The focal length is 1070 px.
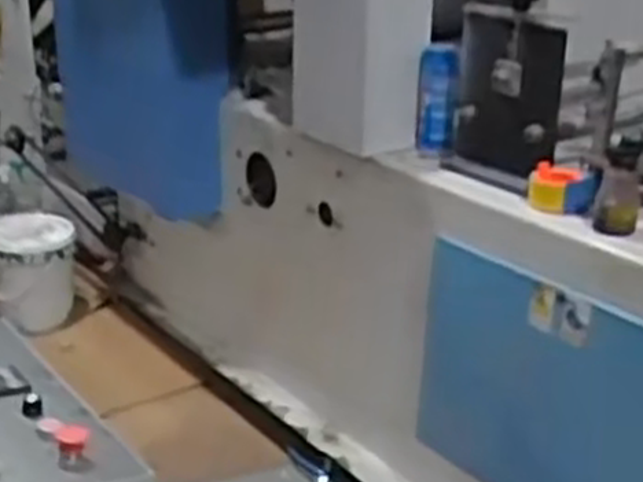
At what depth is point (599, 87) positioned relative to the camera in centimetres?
166.6

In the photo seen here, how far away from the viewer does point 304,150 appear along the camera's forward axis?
7.087ft

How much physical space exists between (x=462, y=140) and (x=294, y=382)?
81.9 centimetres

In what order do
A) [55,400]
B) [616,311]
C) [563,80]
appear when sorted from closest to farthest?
[55,400]
[616,311]
[563,80]

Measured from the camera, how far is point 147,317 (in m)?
2.848

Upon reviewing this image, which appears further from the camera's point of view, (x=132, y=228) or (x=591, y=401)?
(x=132, y=228)

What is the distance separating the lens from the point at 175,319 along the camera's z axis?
9.048 feet

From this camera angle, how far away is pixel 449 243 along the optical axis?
1796 millimetres

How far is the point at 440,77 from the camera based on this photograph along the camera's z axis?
6.492 feet

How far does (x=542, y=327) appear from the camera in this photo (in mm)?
1709

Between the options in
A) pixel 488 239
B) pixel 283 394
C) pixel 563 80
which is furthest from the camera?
pixel 283 394

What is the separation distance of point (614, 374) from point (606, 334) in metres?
0.064

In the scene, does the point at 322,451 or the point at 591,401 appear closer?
the point at 591,401

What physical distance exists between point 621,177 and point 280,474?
39.14 inches

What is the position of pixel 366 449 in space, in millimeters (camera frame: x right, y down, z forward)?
(91, 426, 2160)

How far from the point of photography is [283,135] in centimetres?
222.0

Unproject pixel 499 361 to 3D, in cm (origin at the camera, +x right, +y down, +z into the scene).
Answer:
(29.7, 20.3, 180.0)

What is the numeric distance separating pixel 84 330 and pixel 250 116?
945 mm

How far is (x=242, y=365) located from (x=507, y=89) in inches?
40.88

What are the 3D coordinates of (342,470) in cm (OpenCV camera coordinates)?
(4.6, 49.1, 225.9)

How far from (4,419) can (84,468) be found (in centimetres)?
13.7

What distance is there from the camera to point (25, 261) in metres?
2.843

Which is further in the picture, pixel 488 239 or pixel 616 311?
pixel 488 239
